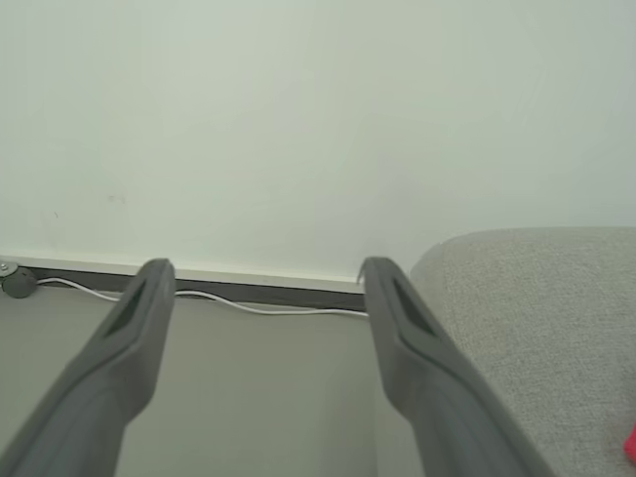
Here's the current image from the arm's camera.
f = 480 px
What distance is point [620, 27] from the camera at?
Depth: 0.585 metres.
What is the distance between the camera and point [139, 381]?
Roughly 0.082 metres.
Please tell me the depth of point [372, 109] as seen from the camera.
The camera is 0.664 metres from point [372, 109].
